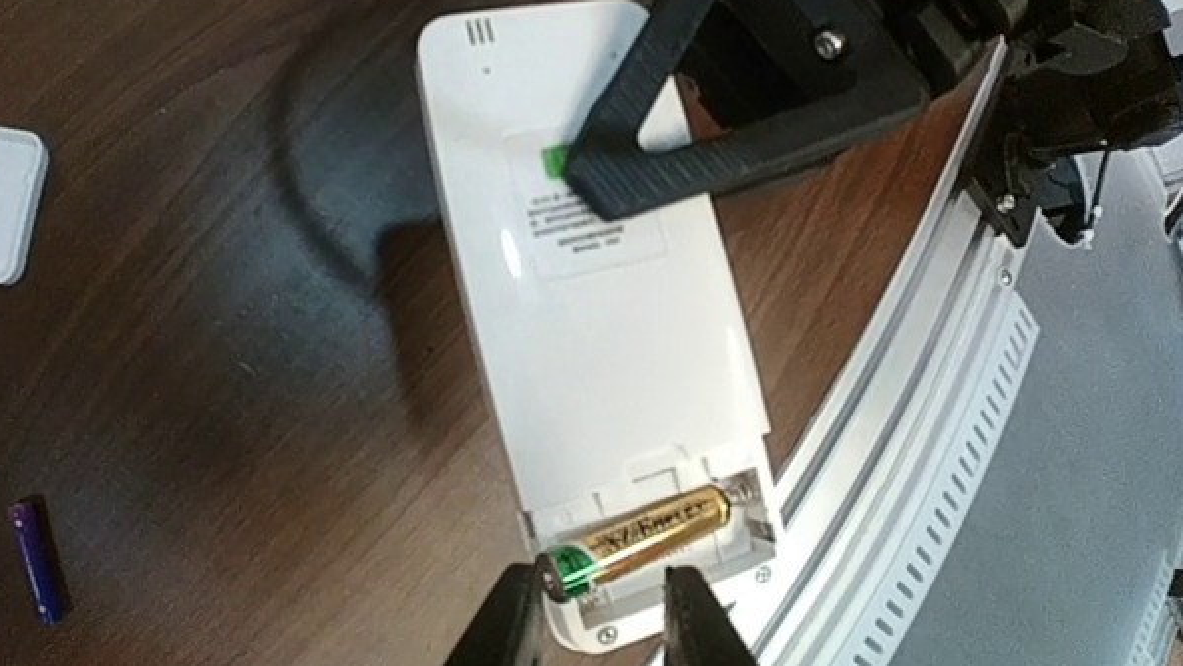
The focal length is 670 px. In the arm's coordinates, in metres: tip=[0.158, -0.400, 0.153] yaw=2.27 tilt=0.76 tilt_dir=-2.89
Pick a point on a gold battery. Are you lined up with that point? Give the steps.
Gold battery: at (633, 539)
Spot straight below the gripper: (554, 563)
Offset right in the picture ≈ 0.015 m
Offset up in the picture ≈ 0.004 m
Picture right, in the arm's axes = (cos(yaw), sin(yaw)) = (cos(2.27), sin(2.27)) = (-0.644, 0.765)
Picture up, in the arm's axes = (-sin(yaw), cos(yaw)) = (-0.765, -0.644)
Move = offset right × picture right + offset up × picture up = 0.015 × (-0.644, 0.765) + 0.004 × (-0.765, -0.644) = (-0.013, 0.009) m
New position = tip + move = (0.158, -0.400) + (-0.013, 0.009) = (0.145, -0.391) m
Length of the move = √((-0.013)² + 0.009²) = 0.016 m
Lined up (within 0.02 m)? 0.016 < 0.02, so yes
